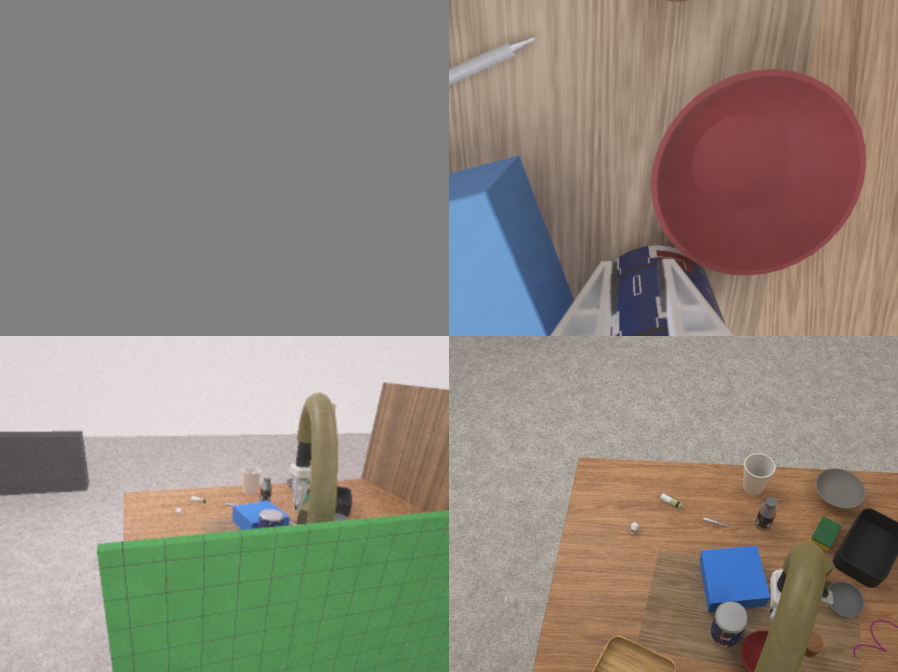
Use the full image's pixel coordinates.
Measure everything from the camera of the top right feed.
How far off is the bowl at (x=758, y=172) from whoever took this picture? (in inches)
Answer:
Around 9.0 in.
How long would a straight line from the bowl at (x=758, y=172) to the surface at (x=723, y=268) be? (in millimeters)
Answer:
Approximately 61 mm.
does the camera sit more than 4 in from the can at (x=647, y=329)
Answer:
yes
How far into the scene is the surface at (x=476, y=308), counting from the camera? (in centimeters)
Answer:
About 17.2 cm.
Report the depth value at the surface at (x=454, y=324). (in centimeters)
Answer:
Looks like 17.3 cm.
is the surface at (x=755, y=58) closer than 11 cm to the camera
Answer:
no
